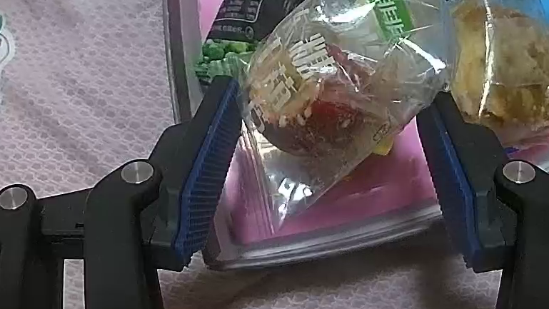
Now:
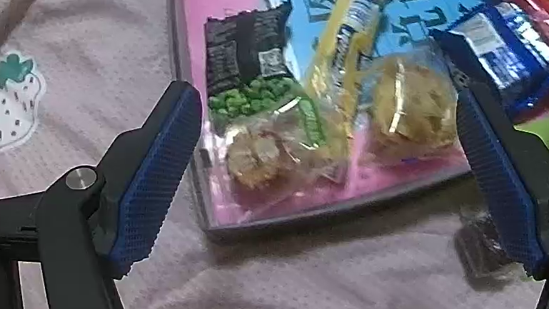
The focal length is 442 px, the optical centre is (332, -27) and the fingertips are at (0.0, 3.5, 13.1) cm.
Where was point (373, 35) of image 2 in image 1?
out of view
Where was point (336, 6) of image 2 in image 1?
out of view
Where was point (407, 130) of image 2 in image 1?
[500, 107]
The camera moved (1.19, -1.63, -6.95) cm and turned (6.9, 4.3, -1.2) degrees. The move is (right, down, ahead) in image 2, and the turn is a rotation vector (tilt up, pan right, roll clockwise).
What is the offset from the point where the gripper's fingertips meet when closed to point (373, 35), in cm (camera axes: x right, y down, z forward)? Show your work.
Same point in image 1: out of view, so can't triangulate
Depth by eye ~ 24.5 cm
Right of the camera = (x - centre x) * depth / focal length = (373 - 332) * 24.5 / 442 = 2.3 cm
Down from the camera = (y - centre y) * depth / focal length = (35 - (-27)) * 24.5 / 442 = 3.4 cm
Offset = (right, down, depth) - fingertips = (2.3, 3.4, 24.5) - (0.0, 3.5, 13.1) = (2.3, -0.1, 11.4) cm
If I closed now, would that point be between the fingertips? no
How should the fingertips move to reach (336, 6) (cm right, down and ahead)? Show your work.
Same point in image 1: out of view, so can't triangulate
Depth by eye ~ 25.1 cm
Right of the camera = (x - centre x) * depth / focal length = (336 - 332) * 25.1 / 442 = 0.2 cm
Down from the camera = (y - centre y) * depth / focal length = (6 - (-27)) * 25.1 / 442 = 1.9 cm
Offset = (right, down, depth) - fingertips = (0.2, 1.9, 25.1) - (0.0, 3.5, 13.1) = (0.2, -1.6, 12.0) cm
If I closed now, would that point be between the fingertips? no
